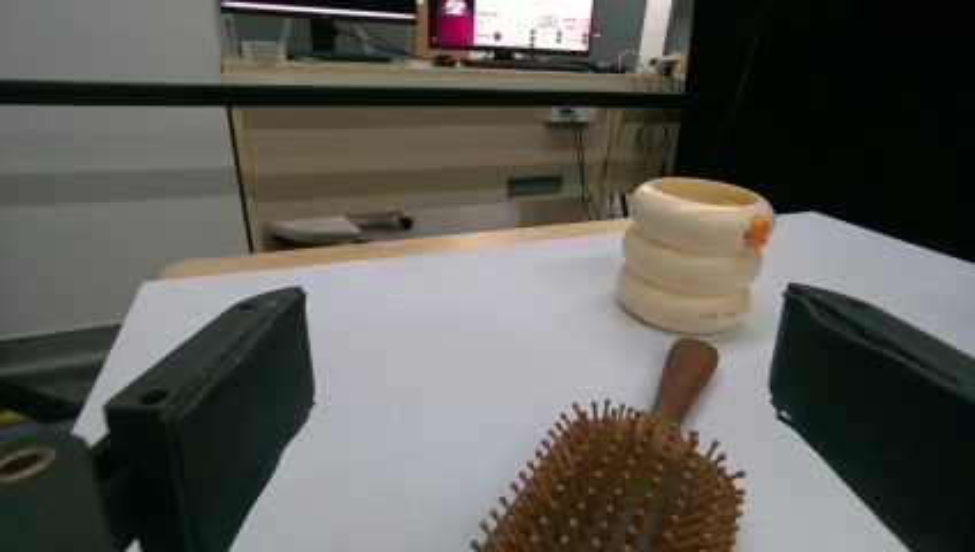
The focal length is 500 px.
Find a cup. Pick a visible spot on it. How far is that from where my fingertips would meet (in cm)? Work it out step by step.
Where the fingertips would meet: at (530, 309), depth ≈ 11.4 cm
Cup: at (695, 254), depth ≈ 34.8 cm
Forward = object depth − fingertip depth = 34.8 − 11.4 = 23.4 cm
Right of the fingertips ≈ 13.5 cm
Down from the fingertips ≈ -2.3 cm
Straight-line distance = √(forward² + right² + down²) = √(23.4² + 13.5² + (-2.3)²) = 27.1 cm
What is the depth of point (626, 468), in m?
0.205
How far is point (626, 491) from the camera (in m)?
0.194
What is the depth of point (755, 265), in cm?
35.6
